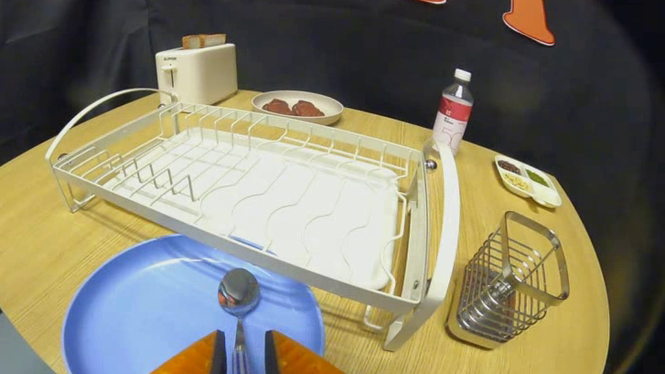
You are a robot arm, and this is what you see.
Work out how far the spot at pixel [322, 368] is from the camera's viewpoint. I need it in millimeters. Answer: around 102 millimeters
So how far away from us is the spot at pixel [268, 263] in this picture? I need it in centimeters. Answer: around 19.2 centimeters
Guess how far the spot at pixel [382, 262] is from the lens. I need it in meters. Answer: around 0.266 meters
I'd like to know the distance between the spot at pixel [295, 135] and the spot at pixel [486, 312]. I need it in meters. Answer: around 0.424 meters
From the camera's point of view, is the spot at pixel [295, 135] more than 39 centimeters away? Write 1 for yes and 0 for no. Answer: 1
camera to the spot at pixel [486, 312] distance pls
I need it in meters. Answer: around 0.185 meters
